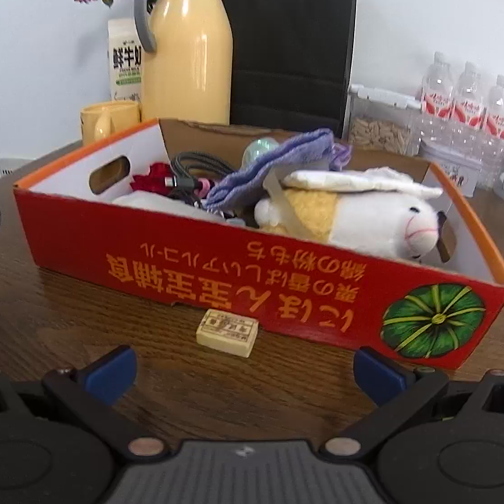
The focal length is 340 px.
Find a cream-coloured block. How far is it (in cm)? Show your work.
Location: (227, 333)
Opposite edges: (199, 324), (255, 340)
Apparent size = sqrt((255 - 199)^2 + (340 - 324)^2) = 58 px
Real size ≈ 3.3 cm
Depth = focal length * real size / apparent size = 340 * 3.3 / 58 = 19.3 cm
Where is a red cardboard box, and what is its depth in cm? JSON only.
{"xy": [228, 278], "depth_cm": 18.3}
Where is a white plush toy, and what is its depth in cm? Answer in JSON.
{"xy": [372, 219], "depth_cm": 18.4}
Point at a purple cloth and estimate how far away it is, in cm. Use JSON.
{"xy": [268, 165], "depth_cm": 19.3}
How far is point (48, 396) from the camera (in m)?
0.075
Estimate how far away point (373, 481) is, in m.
0.046
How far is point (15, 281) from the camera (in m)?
0.224
